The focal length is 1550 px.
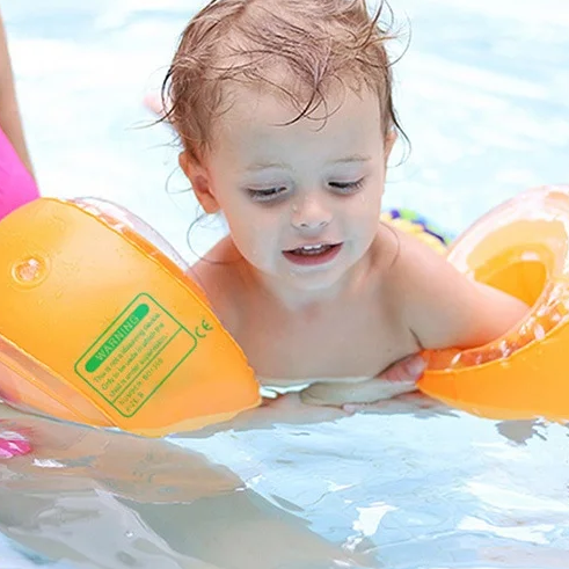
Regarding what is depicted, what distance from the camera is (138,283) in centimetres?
272

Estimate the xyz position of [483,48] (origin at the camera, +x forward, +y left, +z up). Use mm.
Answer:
(5795, -746, 885)

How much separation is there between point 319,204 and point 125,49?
10.9ft

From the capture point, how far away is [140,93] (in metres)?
5.41

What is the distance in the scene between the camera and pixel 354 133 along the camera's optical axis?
256 cm

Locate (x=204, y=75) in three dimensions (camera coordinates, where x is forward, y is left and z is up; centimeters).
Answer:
(258, 13, 35)

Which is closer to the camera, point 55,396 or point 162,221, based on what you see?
point 55,396

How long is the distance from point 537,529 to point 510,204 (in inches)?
30.1

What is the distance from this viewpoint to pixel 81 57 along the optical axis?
224 inches

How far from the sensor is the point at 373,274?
2.92m

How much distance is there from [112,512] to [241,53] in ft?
2.75

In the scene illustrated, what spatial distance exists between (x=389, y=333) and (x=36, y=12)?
3.50 meters

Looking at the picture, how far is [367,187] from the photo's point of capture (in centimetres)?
262

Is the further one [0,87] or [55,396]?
[0,87]

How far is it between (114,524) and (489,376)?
0.76 metres

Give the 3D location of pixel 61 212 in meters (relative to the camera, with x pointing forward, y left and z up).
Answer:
(2.80, 0.40, 0.13)

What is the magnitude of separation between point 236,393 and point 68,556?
0.42 meters

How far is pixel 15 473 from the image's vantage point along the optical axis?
278 centimetres

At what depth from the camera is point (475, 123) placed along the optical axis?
5.24m

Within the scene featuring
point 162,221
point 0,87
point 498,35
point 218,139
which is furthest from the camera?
point 498,35

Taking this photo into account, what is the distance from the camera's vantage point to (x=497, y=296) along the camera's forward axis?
121 inches

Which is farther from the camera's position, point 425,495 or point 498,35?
point 498,35

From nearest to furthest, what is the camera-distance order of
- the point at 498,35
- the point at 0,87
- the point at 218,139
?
the point at 218,139 → the point at 0,87 → the point at 498,35
